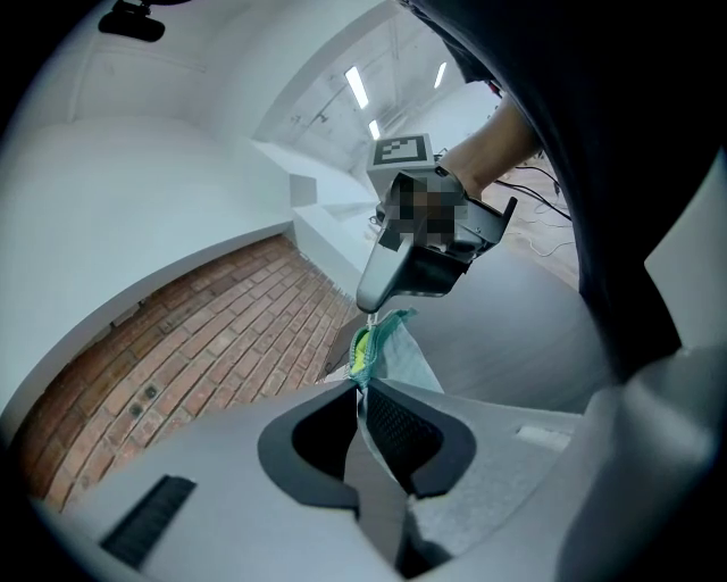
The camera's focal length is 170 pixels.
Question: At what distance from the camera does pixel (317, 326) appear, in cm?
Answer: 85.4 cm.

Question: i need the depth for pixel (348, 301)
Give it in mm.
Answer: 1169 mm.

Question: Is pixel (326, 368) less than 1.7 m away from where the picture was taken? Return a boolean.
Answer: True

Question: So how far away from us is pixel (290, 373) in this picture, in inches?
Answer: 23.9 in.

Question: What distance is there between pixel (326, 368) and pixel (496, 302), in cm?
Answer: 65.1 cm.

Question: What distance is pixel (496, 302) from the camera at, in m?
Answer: 0.306 m.

